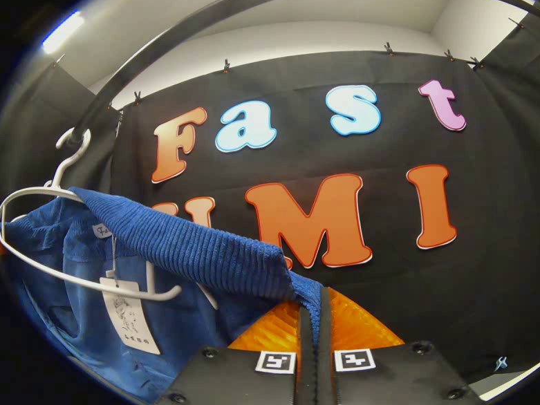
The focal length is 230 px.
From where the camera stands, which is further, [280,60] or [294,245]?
[280,60]

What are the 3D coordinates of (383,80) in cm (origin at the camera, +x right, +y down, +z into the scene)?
(43.8, -57.1, 68.6)

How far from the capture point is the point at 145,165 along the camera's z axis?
0.882 meters

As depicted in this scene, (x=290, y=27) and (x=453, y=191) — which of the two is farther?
(x=290, y=27)

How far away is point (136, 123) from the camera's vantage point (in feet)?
3.248

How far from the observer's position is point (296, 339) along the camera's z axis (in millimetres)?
81

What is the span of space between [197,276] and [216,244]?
0.027 metres

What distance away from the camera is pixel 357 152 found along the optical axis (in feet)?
2.157

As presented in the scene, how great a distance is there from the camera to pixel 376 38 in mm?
784

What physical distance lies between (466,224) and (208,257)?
0.782 meters

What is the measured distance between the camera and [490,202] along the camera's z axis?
0.487 meters

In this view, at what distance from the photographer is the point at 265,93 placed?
826 mm

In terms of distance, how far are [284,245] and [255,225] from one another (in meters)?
0.115

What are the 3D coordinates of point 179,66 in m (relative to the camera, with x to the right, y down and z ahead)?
(-0.664, -1.003, 1.127)

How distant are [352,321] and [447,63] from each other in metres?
1.260

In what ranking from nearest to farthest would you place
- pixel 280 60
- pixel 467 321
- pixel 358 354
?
pixel 358 354 → pixel 467 321 → pixel 280 60

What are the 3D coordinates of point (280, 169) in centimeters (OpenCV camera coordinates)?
(3.2, -12.1, 71.3)

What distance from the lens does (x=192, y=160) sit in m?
0.815

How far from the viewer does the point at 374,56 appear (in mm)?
729

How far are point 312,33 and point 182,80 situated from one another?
81.1cm

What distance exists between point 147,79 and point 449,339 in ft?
7.697

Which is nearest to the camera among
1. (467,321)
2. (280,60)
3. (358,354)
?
(358,354)

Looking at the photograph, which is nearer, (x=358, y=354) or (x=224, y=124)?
(x=358, y=354)
